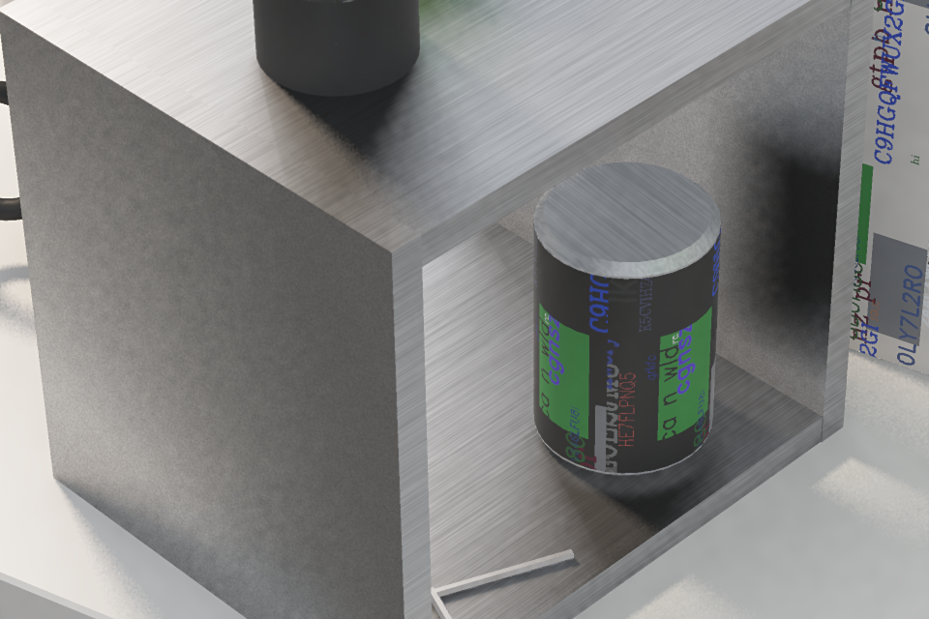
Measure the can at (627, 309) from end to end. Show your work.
Physical size: about 12.7 cm
Endpoints: (627, 162), (627, 475)
Size in the image = 475 - 162 = 313 px
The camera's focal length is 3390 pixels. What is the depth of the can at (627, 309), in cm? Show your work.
Depth = focal length * physical size / size in the image = 3390 * 12.7 / 313 = 137.5 cm
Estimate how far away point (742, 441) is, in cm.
139.6
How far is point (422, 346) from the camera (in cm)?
117.9
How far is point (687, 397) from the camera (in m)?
1.361
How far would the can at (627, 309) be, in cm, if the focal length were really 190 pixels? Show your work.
Depth = focal length * physical size / size in the image = 190 * 12.7 / 313 = 7.7 cm
